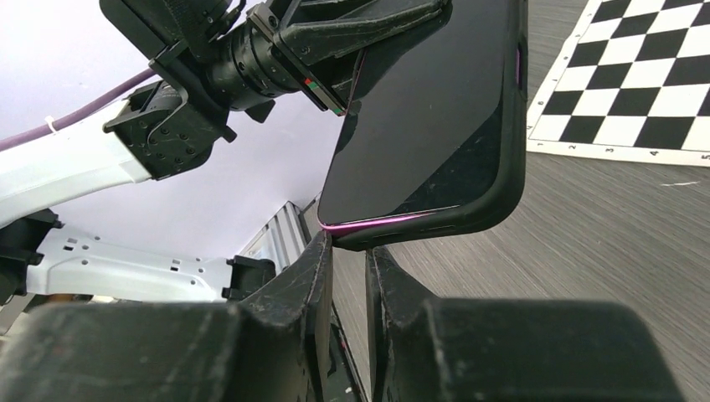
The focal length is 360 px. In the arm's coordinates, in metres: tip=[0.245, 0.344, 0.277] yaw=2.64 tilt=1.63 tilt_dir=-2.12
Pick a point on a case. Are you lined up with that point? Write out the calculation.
Case: at (490, 216)
Where the gripper would land if it went straight down: (349, 243)
Gap right in the picture ≈ 0.061 m
Gap up in the picture ≈ -0.030 m, ignoring height (the point only appears above the landing spot because of the viewpoint)
Picture right, in the arm's axes = (cos(yaw), sin(yaw)) = (cos(2.64), sin(2.64)) = (-0.877, 0.481)
Picture up, in the arm's axes = (-sin(yaw), cos(yaw)) = (-0.481, -0.877)
Move = gap right × picture right + gap up × picture up = 0.061 × (-0.877, 0.481) + (-0.030) × (-0.481, -0.877) = (-0.039, 0.056) m
New position = tip + move = (0.245, 0.344) + (-0.039, 0.056) = (0.206, 0.400) m
Length of the move = √((-0.039)² + 0.056²) = 0.068 m
Lined up (within 0.02 m)? 0.068 ≥ 0.02, so no
